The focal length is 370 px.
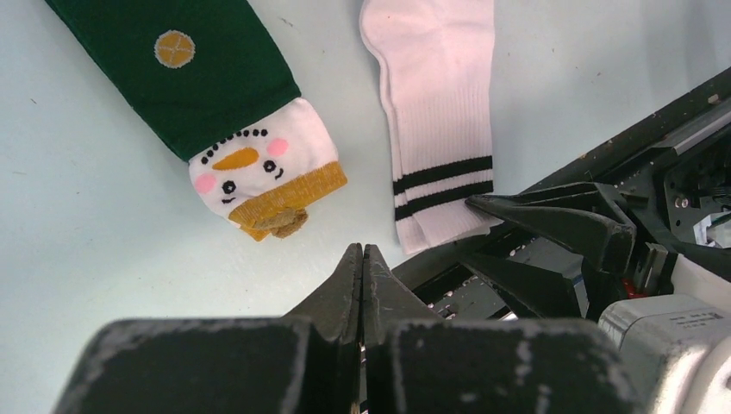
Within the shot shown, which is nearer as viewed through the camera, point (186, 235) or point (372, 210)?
point (186, 235)

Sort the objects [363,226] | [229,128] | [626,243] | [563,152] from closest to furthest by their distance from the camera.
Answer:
1. [626,243]
2. [229,128]
3. [363,226]
4. [563,152]

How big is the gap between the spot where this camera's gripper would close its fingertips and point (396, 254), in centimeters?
11.3

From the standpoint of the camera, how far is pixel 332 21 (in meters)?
0.219

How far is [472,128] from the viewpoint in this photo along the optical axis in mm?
257

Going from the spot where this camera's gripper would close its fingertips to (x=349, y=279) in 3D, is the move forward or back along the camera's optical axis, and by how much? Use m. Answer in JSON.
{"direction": "back", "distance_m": 0.045}

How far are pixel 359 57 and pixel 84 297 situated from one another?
0.207 meters

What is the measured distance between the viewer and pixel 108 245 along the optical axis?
197mm

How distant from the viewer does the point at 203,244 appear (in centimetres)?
21.4

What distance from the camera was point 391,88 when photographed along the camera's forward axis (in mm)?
234

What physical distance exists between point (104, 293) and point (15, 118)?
0.096 m

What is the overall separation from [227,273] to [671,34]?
40.9 cm

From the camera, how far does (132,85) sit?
0.176m

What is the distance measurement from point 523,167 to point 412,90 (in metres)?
0.114

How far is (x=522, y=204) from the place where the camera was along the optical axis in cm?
23.0

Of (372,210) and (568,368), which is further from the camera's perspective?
(372,210)

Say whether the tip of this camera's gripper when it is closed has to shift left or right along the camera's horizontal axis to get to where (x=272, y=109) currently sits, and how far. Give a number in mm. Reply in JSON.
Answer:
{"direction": "left", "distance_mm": 47}

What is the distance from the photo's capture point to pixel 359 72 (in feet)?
0.754

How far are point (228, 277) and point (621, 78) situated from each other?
0.342 m

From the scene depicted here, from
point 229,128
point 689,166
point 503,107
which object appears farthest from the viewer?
point 689,166

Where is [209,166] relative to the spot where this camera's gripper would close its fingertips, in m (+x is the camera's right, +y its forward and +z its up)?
(-0.080, 0.042, 0.040)

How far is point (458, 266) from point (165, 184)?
0.214 meters

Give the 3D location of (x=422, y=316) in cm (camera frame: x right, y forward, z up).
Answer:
(1.2, 7.8, -2.3)

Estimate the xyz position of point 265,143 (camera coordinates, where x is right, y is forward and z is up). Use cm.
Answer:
(-5.5, 19.9, 3.5)

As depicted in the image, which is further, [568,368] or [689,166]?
[689,166]

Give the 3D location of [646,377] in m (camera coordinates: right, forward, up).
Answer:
(0.082, 0.108, -0.050)

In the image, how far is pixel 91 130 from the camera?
0.187m
